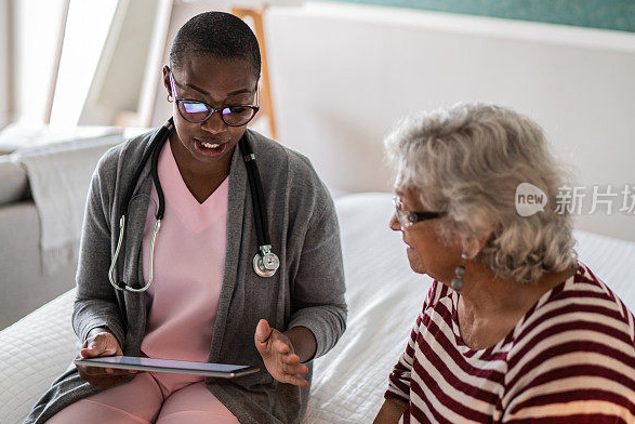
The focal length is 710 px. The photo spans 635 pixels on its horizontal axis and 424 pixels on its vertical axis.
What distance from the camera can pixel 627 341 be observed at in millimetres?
848

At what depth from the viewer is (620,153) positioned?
312 centimetres

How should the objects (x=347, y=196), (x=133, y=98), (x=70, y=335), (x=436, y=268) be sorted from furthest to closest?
(x=133, y=98) > (x=347, y=196) > (x=70, y=335) > (x=436, y=268)

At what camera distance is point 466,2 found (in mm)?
3319

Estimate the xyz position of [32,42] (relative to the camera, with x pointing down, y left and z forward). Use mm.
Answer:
(-1126, 1891, 4689)

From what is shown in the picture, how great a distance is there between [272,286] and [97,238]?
36 cm

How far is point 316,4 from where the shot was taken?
3.64 meters

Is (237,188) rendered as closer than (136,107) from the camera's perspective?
Yes

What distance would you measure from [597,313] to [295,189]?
64cm

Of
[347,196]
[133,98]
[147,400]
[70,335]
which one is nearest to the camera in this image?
[147,400]

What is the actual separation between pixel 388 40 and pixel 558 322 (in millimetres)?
2828

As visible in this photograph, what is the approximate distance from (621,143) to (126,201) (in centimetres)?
247

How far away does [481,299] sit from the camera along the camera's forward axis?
1007 mm

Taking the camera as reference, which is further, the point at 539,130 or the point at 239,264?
the point at 239,264

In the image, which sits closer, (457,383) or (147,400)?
(457,383)

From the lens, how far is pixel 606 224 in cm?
325

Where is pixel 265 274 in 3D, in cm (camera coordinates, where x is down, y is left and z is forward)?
(12, 10, 131)

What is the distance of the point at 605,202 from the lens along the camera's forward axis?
114 centimetres

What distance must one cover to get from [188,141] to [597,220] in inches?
98.3

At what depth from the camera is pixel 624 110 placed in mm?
3083

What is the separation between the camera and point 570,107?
126 inches

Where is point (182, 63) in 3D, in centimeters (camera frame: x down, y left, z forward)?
(-27, 24, 126)

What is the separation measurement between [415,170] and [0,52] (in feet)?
14.6
